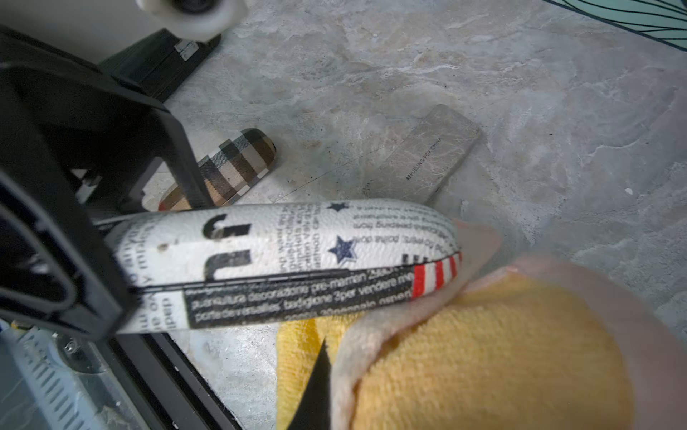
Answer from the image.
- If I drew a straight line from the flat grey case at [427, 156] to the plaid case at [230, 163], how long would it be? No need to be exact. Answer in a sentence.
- It comes to 244 millimeters.
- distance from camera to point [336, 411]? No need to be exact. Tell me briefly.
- Looks like 65 millimeters.
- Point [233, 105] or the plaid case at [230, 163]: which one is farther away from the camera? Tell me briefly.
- point [233, 105]
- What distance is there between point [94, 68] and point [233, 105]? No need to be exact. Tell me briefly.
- Best guess: 303 millimeters.
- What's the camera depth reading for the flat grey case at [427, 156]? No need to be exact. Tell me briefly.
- 292 millimeters.
